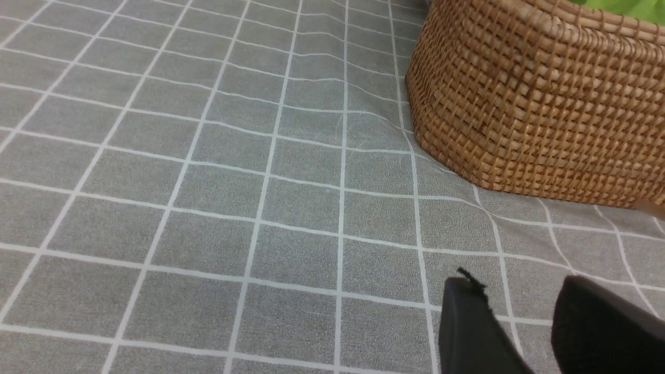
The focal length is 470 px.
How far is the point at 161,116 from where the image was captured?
1.002 feet

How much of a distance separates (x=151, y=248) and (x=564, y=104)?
0.247 metres

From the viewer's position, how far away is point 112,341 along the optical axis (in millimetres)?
200

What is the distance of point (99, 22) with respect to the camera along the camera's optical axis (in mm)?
366

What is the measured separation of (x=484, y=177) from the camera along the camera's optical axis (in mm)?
322

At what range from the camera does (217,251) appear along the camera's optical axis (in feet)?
0.796

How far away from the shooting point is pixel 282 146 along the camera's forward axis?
31.1cm

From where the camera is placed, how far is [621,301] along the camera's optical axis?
0.100 metres

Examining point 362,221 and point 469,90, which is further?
point 469,90

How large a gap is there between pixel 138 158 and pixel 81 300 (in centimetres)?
9.5

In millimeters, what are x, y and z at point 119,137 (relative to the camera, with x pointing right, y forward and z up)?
(-130, 284, 33)

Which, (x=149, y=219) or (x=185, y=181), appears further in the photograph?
(x=185, y=181)

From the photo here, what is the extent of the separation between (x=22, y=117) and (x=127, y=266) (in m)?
0.128

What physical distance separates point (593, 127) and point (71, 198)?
305mm

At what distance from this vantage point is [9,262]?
21.4 cm

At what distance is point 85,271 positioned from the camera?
21.9 centimetres

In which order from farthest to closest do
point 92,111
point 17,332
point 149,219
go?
point 92,111 → point 149,219 → point 17,332

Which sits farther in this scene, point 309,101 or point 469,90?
point 309,101

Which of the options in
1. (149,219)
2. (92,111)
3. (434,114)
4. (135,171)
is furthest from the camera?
(434,114)

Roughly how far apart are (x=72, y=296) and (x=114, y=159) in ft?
0.294

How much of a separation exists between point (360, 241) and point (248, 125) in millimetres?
115

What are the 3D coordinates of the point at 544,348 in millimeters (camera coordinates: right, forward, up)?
(109, 245, -81)

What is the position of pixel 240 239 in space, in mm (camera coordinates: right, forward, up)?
(-51, 251, -25)
